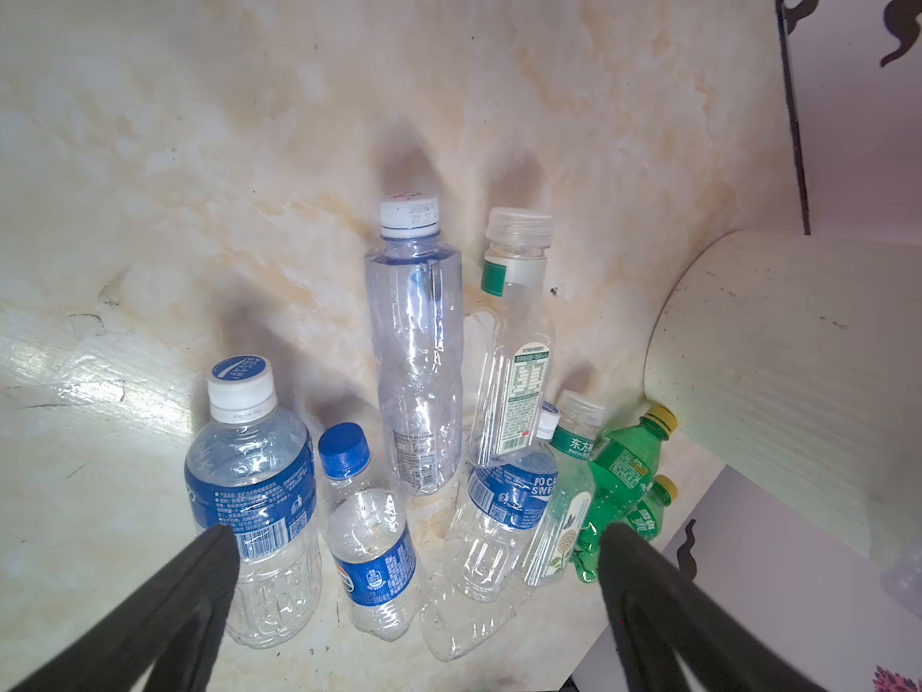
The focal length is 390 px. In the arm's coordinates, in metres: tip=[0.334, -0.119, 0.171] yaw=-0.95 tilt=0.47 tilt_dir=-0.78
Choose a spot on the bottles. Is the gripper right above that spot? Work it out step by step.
Bottles: pixel (414, 360)
Going straight down, the gripper lands at: (286, 323)
Offset right in the picture ≈ 0.058 m
Offset up in the picture ≈ -0.013 m
Picture right, in the arm's axes = (cos(yaw), sin(yaw)) = (cos(-0.95), sin(-0.95)) = (0.582, -0.813)
Picture up, in the arm's axes = (-sin(yaw), cos(yaw)) = (0.813, 0.582)
Move = offset right × picture right + offset up × picture up = 0.058 × (0.582, -0.813) + (-0.013) × (0.813, 0.582) = (0.023, -0.055) m
Target = tip + move = (0.334, -0.119) + (0.023, -0.055) = (0.357, -0.174) m
Length of the move = √(0.023² + (-0.055)²) = 0.060 m
Lined up (within 0.02 m)? 0.060 ≥ 0.02, so no
